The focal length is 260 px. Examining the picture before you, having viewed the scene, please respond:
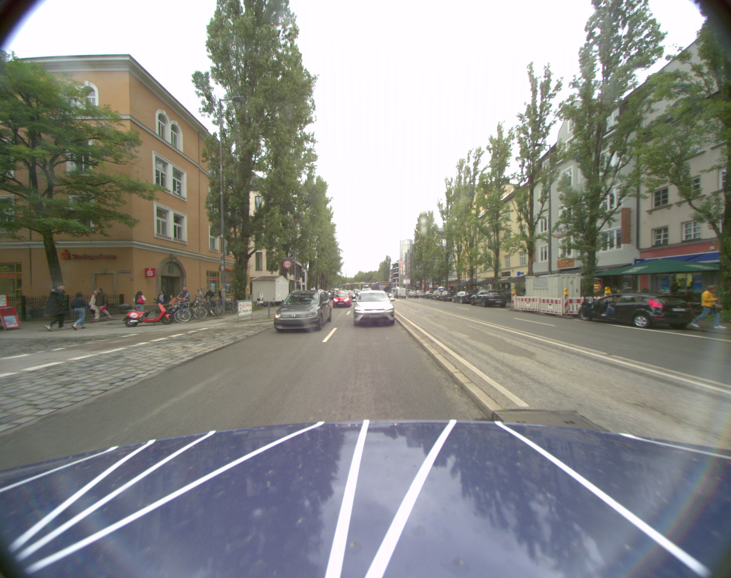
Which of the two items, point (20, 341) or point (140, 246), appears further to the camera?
point (140, 246)

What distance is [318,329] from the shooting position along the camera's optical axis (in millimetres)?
9667

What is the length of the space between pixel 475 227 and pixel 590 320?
2264 centimetres

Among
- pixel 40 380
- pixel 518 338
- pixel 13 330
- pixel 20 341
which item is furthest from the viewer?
pixel 13 330

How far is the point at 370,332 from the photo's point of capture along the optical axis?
10.4 metres

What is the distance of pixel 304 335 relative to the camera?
9.93m

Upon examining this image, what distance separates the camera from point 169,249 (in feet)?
65.7

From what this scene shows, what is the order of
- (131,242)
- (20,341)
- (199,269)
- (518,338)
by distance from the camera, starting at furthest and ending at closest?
1. (199,269)
2. (131,242)
3. (20,341)
4. (518,338)

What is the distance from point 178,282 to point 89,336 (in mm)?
12898

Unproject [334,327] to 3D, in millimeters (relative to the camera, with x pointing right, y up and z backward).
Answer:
(-1492, -1618, -11730)

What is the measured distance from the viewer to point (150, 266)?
18620mm

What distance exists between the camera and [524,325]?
12.3 m

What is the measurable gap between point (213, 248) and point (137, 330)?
56.2 feet

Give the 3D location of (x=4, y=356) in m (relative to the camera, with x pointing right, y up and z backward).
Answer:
(-10.03, -1.77, -7.11)

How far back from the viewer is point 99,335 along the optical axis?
10.3 m

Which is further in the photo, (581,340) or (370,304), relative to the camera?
(370,304)

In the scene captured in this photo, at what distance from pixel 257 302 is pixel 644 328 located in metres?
26.5

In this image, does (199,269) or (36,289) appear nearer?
(36,289)

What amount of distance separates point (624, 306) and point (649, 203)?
16.4 meters

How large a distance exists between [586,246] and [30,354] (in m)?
27.5

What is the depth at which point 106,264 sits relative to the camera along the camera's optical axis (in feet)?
56.6

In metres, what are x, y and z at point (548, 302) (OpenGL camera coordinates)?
(11.21, -0.64, -15.86)

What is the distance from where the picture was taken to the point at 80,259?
1714 cm
